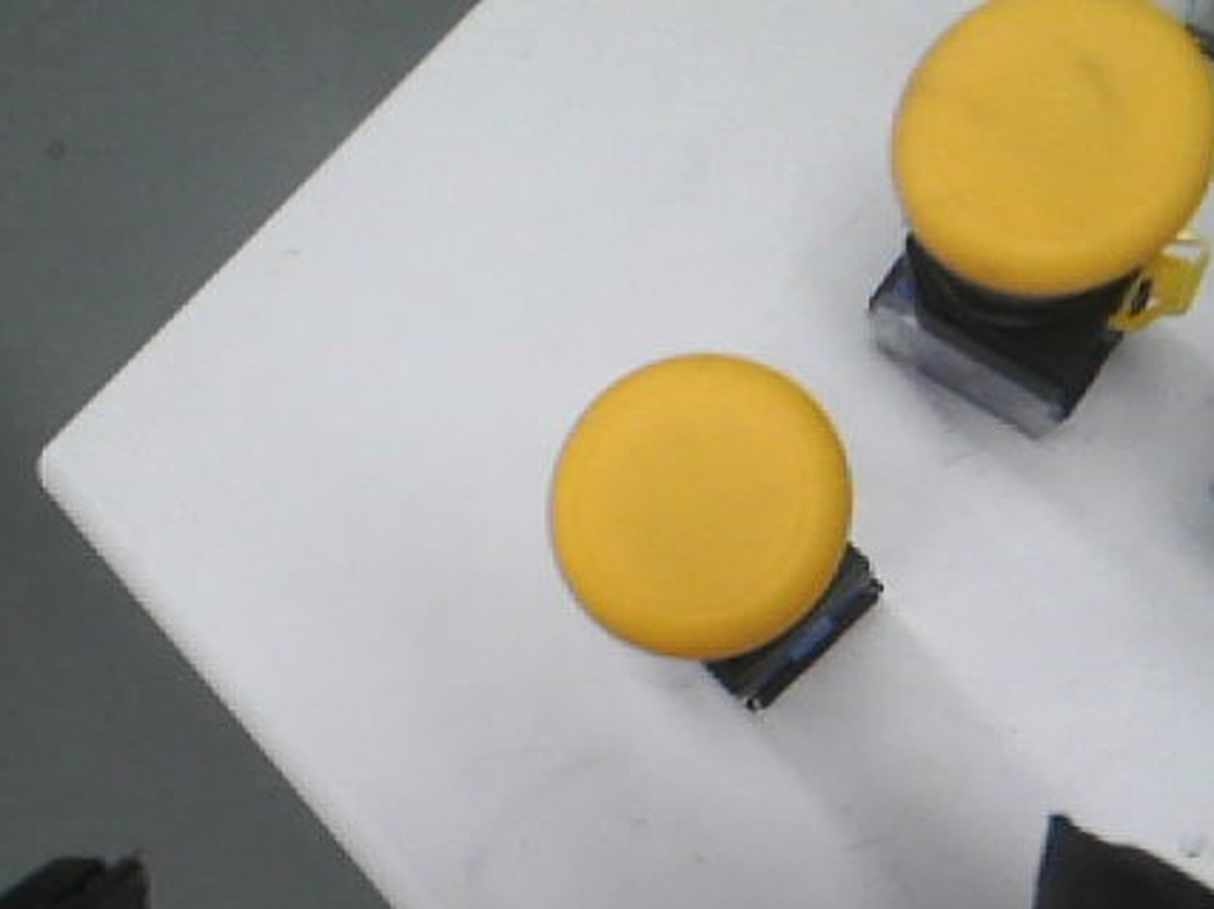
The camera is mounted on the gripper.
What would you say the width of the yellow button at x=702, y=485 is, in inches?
Around 1.5 inches across.
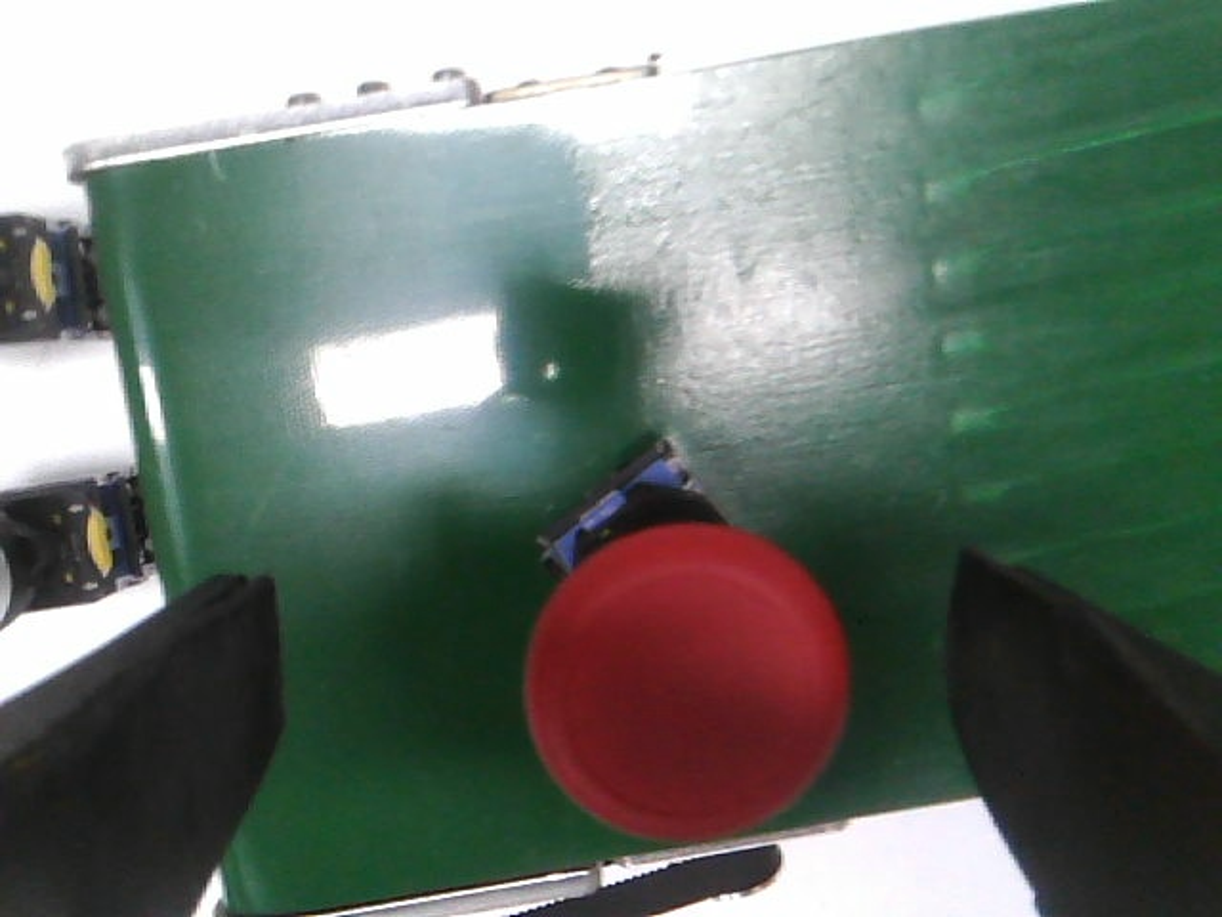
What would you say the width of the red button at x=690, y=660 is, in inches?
Around 1.5 inches across.
